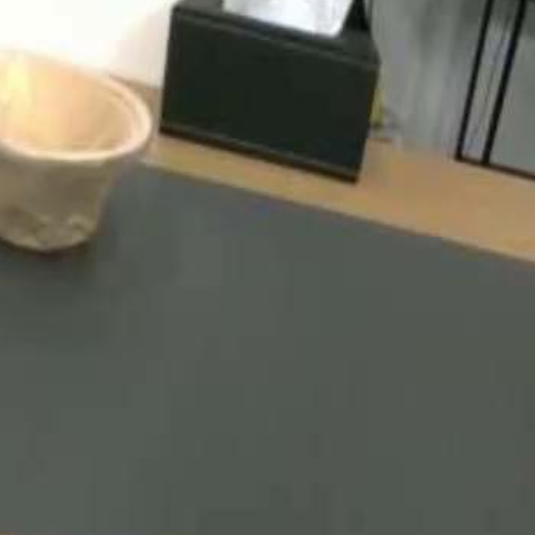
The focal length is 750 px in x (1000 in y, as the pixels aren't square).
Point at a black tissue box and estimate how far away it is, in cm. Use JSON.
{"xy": [257, 88], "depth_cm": 70.9}
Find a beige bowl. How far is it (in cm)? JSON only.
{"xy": [48, 169], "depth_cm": 42.6}
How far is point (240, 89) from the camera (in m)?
0.710
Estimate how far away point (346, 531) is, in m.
0.331
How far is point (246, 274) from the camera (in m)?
0.516
